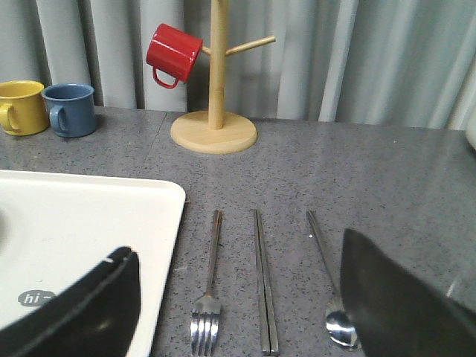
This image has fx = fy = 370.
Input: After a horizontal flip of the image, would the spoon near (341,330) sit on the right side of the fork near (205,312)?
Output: no
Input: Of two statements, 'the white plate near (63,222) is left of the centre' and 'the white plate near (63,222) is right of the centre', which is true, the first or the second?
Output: the first
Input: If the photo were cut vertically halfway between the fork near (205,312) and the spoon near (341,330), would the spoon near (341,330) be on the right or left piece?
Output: right
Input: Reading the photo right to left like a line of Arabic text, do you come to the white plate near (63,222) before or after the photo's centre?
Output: after
